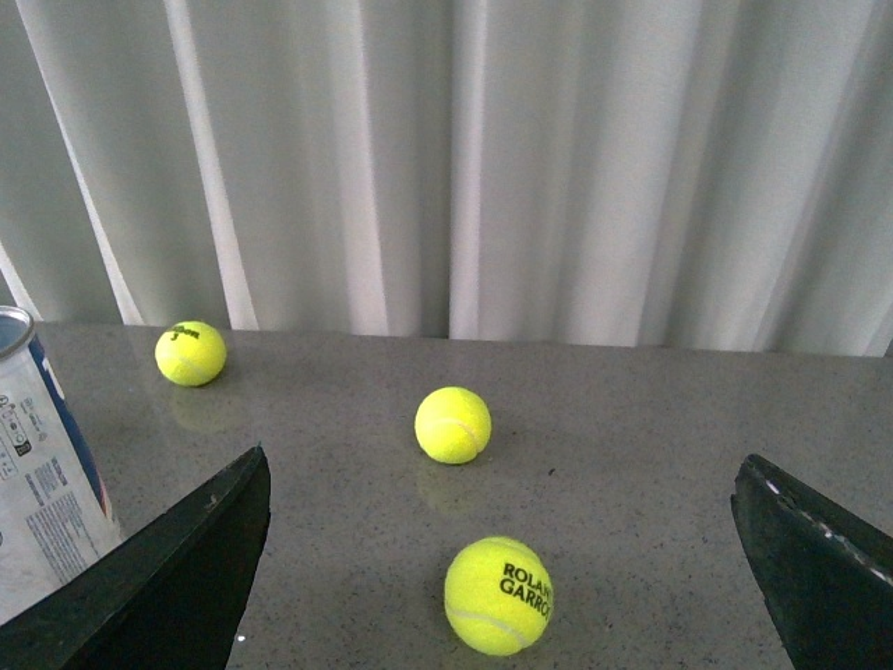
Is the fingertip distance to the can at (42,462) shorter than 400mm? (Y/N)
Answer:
Y
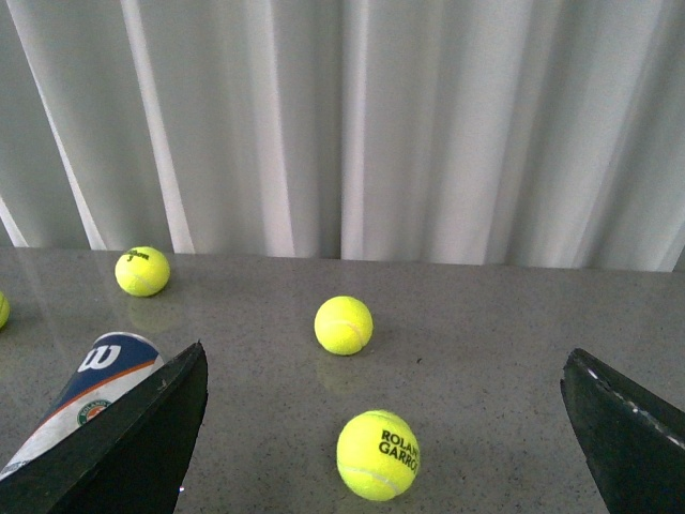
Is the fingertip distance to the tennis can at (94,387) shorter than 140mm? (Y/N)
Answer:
N
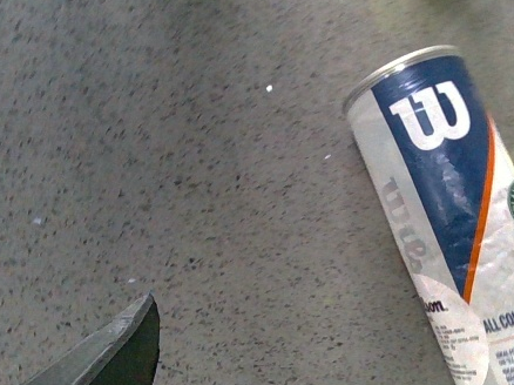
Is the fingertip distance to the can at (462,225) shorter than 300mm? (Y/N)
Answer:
Y
